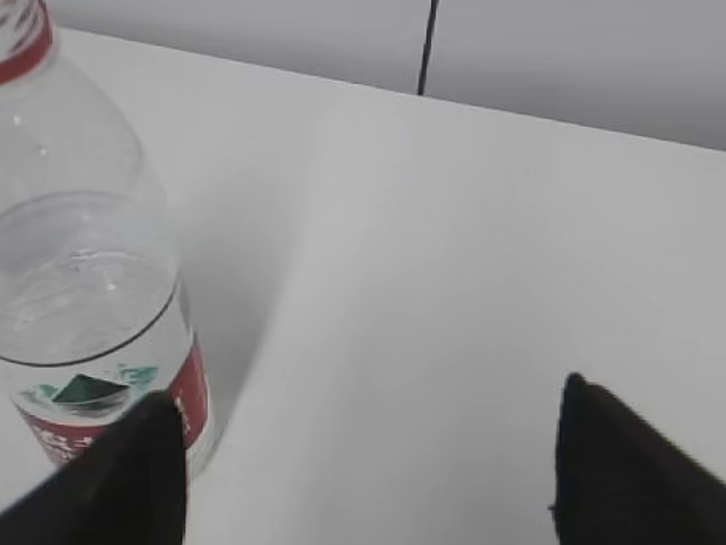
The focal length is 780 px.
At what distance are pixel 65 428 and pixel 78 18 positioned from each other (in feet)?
1.159

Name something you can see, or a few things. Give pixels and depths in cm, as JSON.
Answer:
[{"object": "bottle", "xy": [53, 233], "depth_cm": 19.9}]

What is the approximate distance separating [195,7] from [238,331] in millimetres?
231

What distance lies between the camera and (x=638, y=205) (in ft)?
1.427

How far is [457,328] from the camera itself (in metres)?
0.381

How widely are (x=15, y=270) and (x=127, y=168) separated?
0.125ft

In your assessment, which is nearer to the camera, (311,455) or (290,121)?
(311,455)

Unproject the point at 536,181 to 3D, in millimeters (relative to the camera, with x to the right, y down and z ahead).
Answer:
(99, -52, 442)

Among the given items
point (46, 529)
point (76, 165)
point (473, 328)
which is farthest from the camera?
point (473, 328)

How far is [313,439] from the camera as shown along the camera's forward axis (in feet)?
1.129

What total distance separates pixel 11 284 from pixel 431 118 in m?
0.312

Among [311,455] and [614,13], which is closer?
[311,455]

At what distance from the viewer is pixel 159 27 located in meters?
0.511

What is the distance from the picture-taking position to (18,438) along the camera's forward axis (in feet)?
1.110

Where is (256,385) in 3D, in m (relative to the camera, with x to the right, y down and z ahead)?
(-0.049, 0.052, 0.359)

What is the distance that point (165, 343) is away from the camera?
0.248 metres

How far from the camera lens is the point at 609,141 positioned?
46.4 cm

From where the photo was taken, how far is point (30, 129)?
7.29 inches
